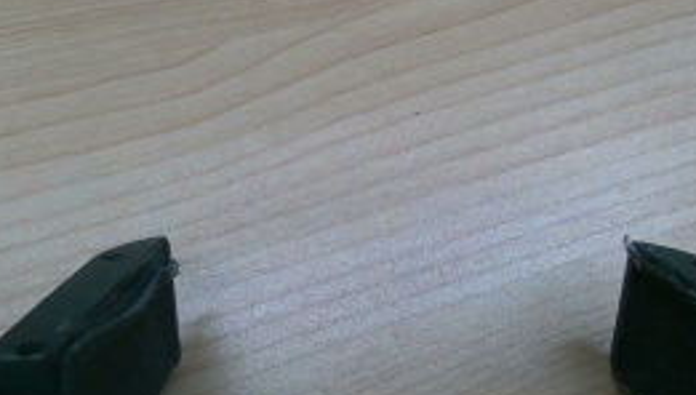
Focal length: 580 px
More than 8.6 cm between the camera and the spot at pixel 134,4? Yes
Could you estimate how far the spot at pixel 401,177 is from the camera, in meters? 0.126 m
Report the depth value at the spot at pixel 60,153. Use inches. 5.0 in
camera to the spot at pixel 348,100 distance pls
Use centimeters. 13.7 cm
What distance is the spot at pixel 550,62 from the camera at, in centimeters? 14.5 cm
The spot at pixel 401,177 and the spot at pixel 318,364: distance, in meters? 0.044 m
